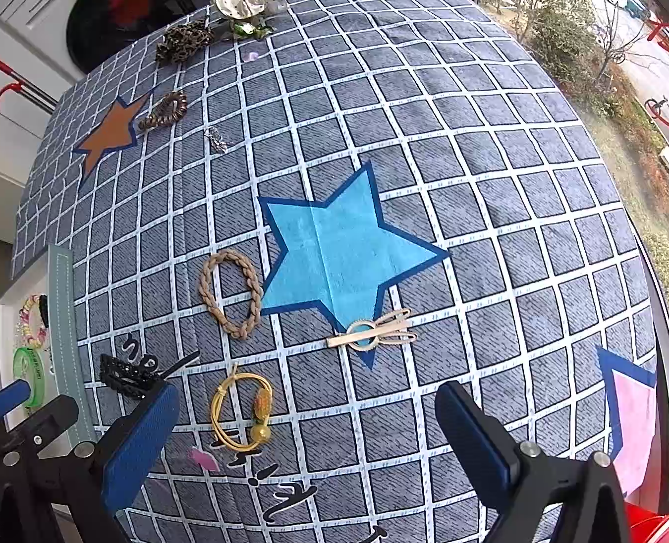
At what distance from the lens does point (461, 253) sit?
0.191 metres

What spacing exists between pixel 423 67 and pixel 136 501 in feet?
1.597

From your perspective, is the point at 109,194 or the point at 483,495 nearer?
the point at 483,495

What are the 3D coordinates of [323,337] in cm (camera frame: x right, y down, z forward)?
(-0.7, 4.2, 19.0)

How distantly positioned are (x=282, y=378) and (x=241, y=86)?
271mm

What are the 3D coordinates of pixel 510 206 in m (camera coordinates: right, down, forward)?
(0.128, -0.049, 0.191)

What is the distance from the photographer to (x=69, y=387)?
0.186 m

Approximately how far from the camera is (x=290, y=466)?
0.559ft

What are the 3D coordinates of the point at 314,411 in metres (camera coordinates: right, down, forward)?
(-0.011, 0.089, 0.179)

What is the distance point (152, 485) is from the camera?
0.579ft

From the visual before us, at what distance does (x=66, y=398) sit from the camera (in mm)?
113

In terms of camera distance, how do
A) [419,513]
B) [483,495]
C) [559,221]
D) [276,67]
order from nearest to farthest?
1. [483,495]
2. [419,513]
3. [559,221]
4. [276,67]

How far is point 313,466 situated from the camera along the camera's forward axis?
0.169 metres

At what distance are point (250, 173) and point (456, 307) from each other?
180 mm

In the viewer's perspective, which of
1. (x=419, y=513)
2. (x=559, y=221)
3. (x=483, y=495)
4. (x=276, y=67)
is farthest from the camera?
(x=276, y=67)

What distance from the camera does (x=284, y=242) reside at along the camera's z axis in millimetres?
209

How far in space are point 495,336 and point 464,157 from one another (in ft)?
0.433

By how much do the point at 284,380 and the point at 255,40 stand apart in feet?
1.195

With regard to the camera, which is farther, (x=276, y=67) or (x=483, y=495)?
(x=276, y=67)

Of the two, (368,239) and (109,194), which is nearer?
(368,239)

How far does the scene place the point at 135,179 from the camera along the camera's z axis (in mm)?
251

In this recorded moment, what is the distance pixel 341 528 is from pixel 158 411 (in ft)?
0.543

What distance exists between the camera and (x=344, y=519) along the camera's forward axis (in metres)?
0.158
